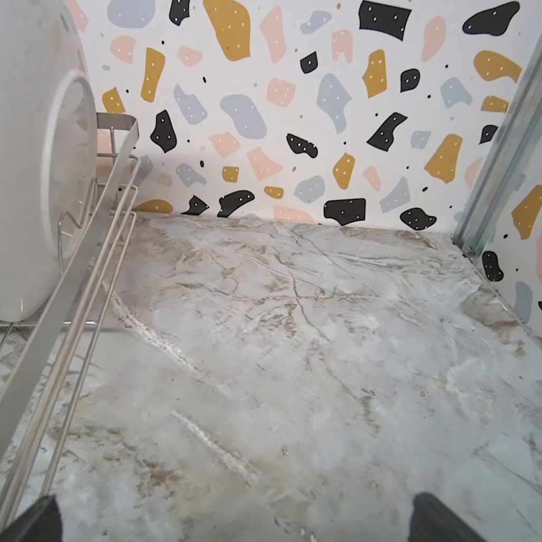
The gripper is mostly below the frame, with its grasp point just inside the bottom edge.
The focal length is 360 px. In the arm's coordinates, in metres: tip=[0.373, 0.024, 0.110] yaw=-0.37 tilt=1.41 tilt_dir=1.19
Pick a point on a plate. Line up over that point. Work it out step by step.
Plate: at (24, 110)
Where the gripper would land: below the image
Offset right in the image ≈ -0.113 m
Offset up in the image ≈ 0.149 m
Image right, in the arm's axes = (cos(yaw), sin(yaw)) = (cos(-0.37), sin(-0.37)) = (0.932, -0.362)
Image up, in the arm's axes = (-sin(yaw), cos(yaw)) = (0.362, 0.932)
Move = offset right * image right + offset up * image up = -0.113 * (0.932, -0.362) + 0.149 * (0.362, 0.932) = (-0.051, 0.180) m
Target = tip + move = (0.373, 0.024) + (-0.051, 0.180) = (0.322, 0.204) m
Length of the move = sqrt((-0.051)^2 + 0.180^2) = 0.187 m
Lined up before the move (within 0.02 m)? 0.187 >= 0.02, so no
